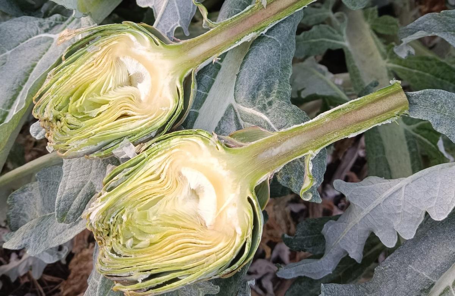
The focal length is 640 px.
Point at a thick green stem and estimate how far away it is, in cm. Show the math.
Position in the image: (325, 130)
Endpoints: (243, 165), (404, 95)
Size in pixels = sqrt((404 - 243)**2 + (165 - 95)**2) = 176 px
Real size ~ 9.6 cm
Depth = focal length * real size / size in pixels = 640 * 9.6 / 176 = 34.9 cm
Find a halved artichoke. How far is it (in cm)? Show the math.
Position in the image: (111, 90)
Endpoints: (47, 129), (179, 47)
Size in pixels = sqrt((179 - 47)**2 + (129 - 47)**2) = 155 px
Real size ~ 9.2 cm
Depth = focal length * real size / size in pixels = 640 * 9.2 / 155 = 38.0 cm
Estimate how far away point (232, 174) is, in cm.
34.7
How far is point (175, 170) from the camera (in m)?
0.36
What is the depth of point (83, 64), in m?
0.38
